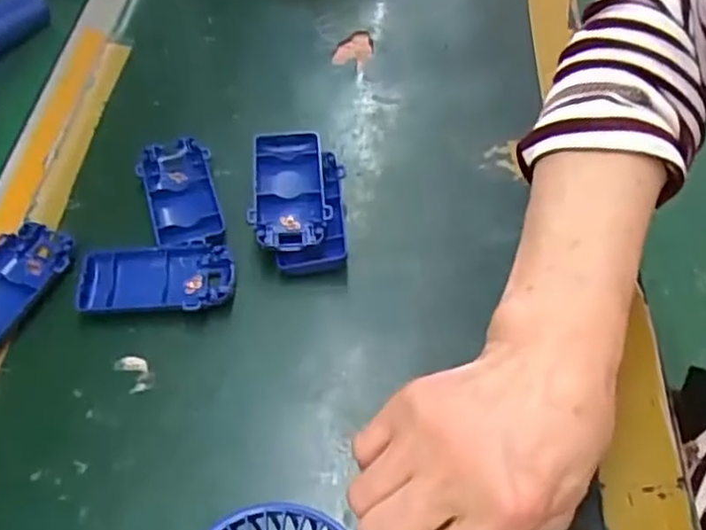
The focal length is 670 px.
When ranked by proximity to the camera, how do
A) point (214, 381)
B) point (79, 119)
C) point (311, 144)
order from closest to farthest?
1. point (214, 381)
2. point (311, 144)
3. point (79, 119)

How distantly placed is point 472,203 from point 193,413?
0.223m

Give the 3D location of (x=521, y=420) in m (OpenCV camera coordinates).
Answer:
(0.061, 0.057, 0.247)

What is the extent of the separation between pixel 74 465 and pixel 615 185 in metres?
0.301

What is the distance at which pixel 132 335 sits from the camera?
1.285 ft

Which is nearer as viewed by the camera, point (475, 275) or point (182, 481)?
point (182, 481)

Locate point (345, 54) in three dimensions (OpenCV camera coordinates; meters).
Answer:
(-0.007, -0.175, 0.562)

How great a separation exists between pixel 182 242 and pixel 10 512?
0.183m

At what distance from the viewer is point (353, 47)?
568 millimetres

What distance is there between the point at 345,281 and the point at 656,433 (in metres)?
0.188

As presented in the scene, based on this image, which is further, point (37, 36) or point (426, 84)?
point (37, 36)

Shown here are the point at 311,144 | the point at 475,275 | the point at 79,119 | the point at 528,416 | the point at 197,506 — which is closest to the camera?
the point at 528,416

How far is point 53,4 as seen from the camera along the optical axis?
0.724 metres

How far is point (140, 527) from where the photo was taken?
0.326m

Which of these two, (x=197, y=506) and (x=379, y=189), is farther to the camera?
(x=379, y=189)

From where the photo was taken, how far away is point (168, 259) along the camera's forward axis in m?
0.418

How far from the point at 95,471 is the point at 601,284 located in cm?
26.6

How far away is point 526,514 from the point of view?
229 mm

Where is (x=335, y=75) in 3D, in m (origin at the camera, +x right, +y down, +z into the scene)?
(-0.015, -0.153, 0.544)

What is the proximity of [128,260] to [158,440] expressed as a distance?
12.3cm

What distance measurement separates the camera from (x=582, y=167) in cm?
30.6

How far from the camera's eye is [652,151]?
30.5 cm

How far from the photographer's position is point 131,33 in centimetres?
59.6
